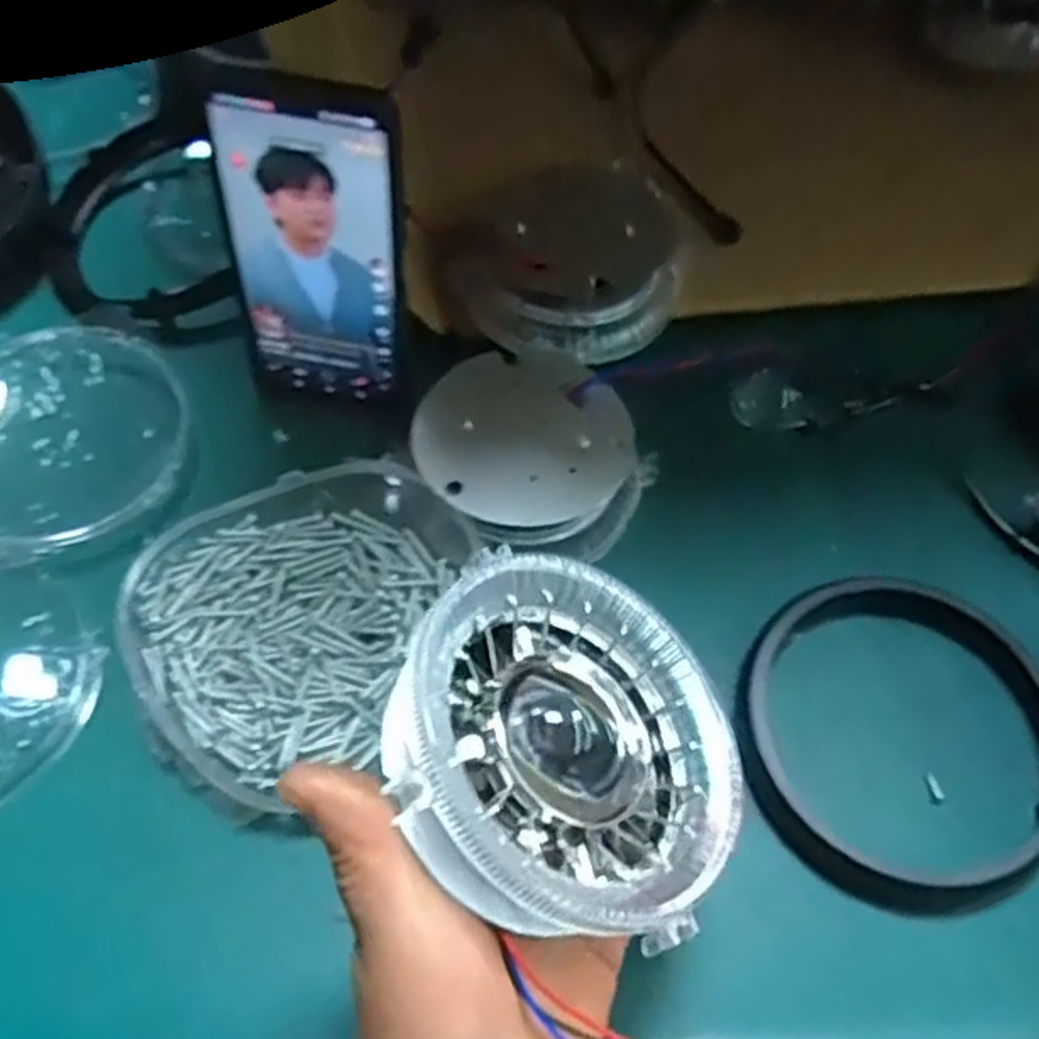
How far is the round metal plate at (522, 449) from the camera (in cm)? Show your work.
Opposite edges: (409, 436), (634, 436)
Physical size parallel to the image plane ≈ 10.3 cm
Size in pixels = 634 - 409 = 225 px
Focal length ≈ 970 px
Depth = focal length · physical size / size in pixels = 970 · 10.3 / 225 = 44.4 cm
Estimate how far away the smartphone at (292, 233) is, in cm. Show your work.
Opposite edges: (304, 75), (304, 389)
Physical size parallel to the image plane ≈ 13.7 cm
Size in pixels = 389 - 75 = 314 px
Depth = focal length · physical size / size in pixels = 970 · 13.7 / 314 = 42.3 cm
